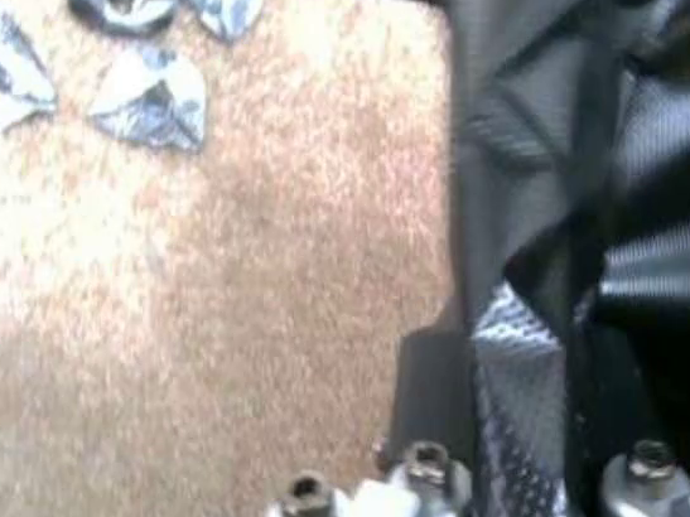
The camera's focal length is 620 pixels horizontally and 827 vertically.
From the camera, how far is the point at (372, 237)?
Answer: 38.0 cm
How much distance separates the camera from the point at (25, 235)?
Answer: 34.6 cm
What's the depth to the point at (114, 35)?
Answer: 39.6 cm
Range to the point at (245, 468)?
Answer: 31.9 cm
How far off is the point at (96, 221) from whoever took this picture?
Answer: 35.5 cm
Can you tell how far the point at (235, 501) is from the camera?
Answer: 31.3 cm
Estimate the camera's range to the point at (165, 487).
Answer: 31.0 cm
